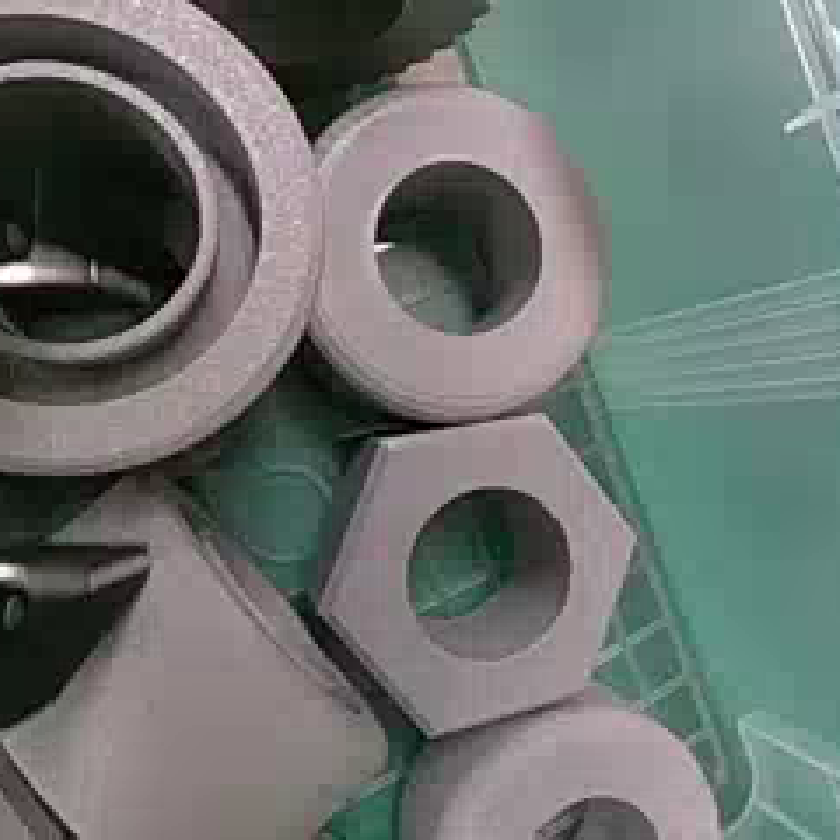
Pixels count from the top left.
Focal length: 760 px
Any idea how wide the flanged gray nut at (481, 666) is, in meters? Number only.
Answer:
0.086
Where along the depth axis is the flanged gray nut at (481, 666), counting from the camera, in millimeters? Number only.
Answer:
218
